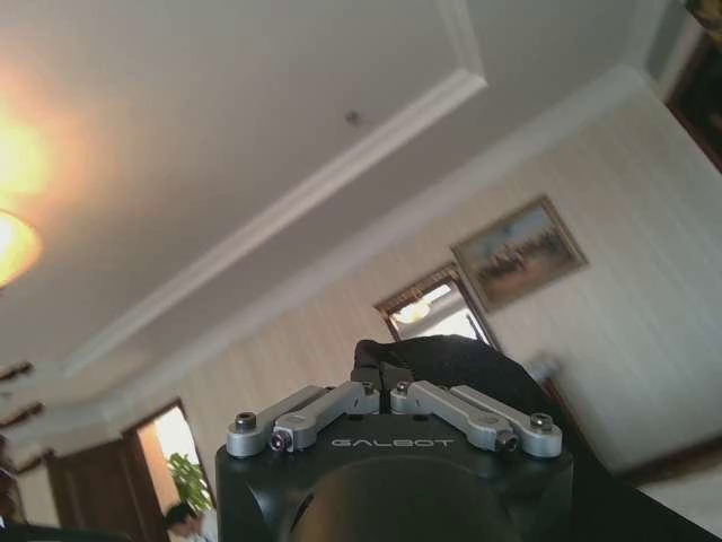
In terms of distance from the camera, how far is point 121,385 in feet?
15.49

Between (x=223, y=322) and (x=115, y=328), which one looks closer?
(x=115, y=328)

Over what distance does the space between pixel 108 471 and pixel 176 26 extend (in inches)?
177.84

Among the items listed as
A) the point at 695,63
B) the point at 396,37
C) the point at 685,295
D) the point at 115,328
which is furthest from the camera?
the point at 115,328

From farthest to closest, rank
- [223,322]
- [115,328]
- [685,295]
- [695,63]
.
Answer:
[223,322], [115,328], [685,295], [695,63]

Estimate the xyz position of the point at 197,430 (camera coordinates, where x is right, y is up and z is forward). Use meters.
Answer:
(-1.582, -1.568, 4.431)

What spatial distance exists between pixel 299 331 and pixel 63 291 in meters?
1.90

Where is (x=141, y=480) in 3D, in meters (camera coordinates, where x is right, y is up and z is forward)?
(-2.262, -2.177, 4.646)

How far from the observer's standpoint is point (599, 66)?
2989 millimetres

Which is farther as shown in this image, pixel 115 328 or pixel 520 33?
pixel 115 328

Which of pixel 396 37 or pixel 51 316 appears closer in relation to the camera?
pixel 396 37

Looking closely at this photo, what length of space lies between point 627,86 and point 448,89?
59.82 inches

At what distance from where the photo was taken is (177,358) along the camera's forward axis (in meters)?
4.55

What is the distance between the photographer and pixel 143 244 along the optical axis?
106.25 inches

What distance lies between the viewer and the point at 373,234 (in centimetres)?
378.4

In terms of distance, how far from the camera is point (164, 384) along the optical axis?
4670 millimetres

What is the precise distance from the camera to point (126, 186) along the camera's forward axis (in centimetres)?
217.0

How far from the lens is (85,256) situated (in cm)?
254.6

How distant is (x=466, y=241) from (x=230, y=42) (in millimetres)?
2348

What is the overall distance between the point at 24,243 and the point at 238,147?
1062mm

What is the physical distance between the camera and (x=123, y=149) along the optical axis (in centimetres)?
194.7

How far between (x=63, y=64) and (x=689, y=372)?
3708mm

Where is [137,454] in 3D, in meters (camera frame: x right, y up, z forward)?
(-2.361, -1.944, 4.752)
